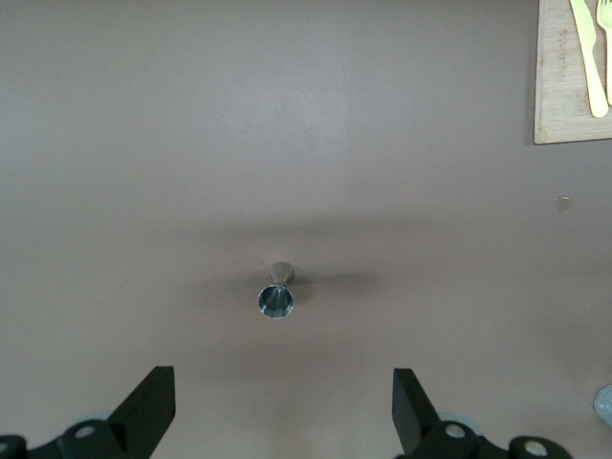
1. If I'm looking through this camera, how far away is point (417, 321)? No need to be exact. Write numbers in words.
six hundred twenty millimetres
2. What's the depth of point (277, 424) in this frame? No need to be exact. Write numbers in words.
six hundred sixty-four millimetres
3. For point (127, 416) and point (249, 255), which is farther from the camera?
point (249, 255)
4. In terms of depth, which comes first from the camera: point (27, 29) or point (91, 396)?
point (27, 29)
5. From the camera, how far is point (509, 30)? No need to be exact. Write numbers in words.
five hundred seventeen millimetres
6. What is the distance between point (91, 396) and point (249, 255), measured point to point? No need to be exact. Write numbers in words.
three hundred eighty-seven millimetres
